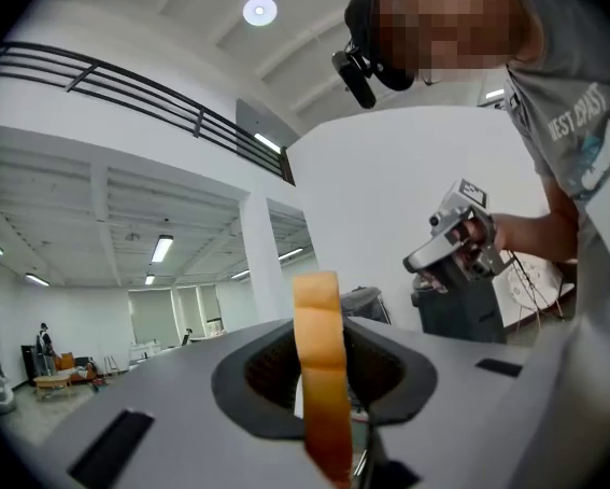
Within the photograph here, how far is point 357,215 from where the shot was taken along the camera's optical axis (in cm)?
197.7

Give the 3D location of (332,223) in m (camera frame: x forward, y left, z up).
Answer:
(2.169, -0.379, 0.285)

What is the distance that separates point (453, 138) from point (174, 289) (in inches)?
325.05

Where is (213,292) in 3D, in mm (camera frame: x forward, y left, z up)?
(6340, 3886, -2041)

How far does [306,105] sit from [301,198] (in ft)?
12.58

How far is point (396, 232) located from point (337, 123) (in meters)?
1.94

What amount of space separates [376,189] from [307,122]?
4.49 meters

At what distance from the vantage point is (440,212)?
22.4cm

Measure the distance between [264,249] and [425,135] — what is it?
2352 millimetres

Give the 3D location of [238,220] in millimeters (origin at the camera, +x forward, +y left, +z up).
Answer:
(2581, 1104, 395)

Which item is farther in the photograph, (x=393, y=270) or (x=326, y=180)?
(x=326, y=180)

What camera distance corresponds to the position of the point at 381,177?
5.945 ft

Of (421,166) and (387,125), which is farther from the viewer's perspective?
(387,125)

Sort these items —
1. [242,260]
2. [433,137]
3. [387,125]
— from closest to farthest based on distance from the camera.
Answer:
[433,137]
[387,125]
[242,260]

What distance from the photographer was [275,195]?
200.9 centimetres

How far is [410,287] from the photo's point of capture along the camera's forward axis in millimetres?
1589

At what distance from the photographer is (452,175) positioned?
4.379ft

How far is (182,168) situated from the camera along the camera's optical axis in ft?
3.51

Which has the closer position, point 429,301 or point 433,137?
point 429,301

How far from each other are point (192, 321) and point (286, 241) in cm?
500.5

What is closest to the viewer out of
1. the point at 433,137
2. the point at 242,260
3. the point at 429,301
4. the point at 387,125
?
the point at 429,301

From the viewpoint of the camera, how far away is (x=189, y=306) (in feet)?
17.69

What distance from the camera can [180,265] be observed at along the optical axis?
3.91 meters
